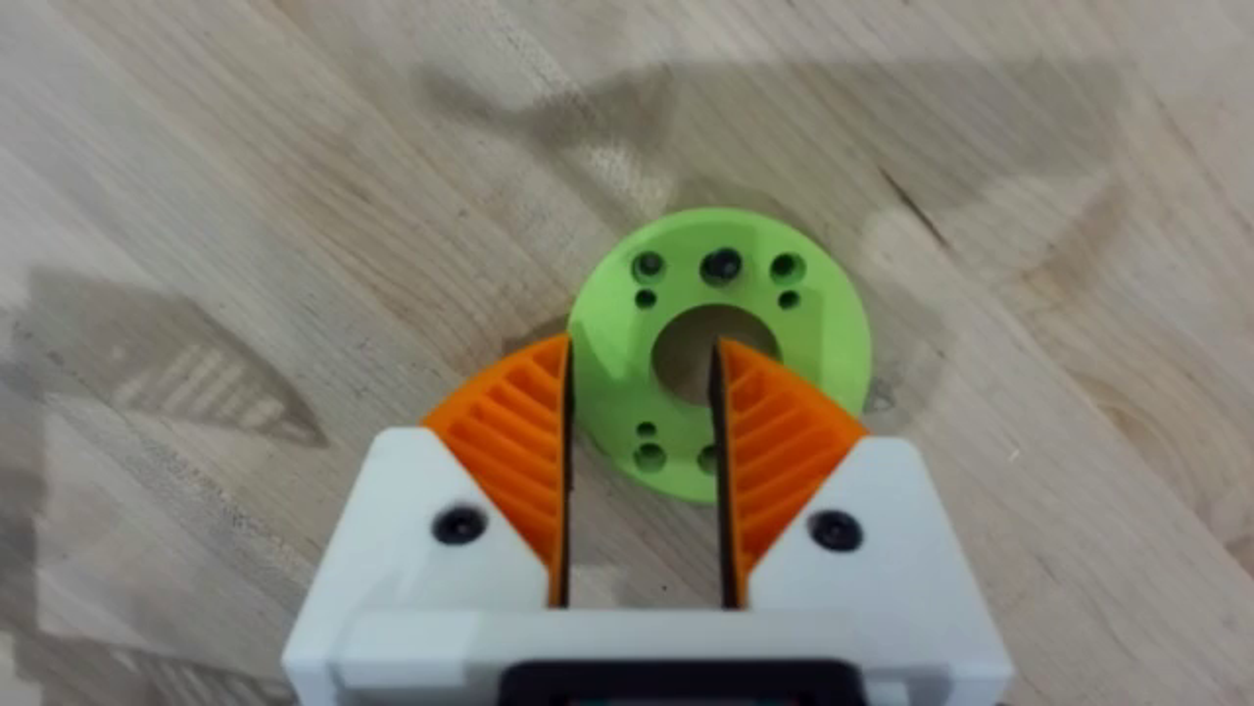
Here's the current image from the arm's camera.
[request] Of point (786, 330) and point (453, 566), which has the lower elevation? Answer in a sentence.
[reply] It's point (786, 330).
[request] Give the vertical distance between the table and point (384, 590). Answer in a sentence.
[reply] It's 14.4 centimeters up.
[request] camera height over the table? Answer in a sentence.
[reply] The camera is at 21.9 centimeters.
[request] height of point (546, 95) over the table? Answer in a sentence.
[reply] It's 0.0 centimeters up.
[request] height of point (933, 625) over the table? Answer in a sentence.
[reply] Its height is 14.7 centimeters.
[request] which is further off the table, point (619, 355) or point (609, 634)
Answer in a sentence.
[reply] It's point (609, 634).
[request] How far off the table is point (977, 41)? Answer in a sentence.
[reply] Its height is 0.0 centimeters.
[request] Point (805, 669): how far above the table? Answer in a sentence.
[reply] It's 15.4 centimeters up.
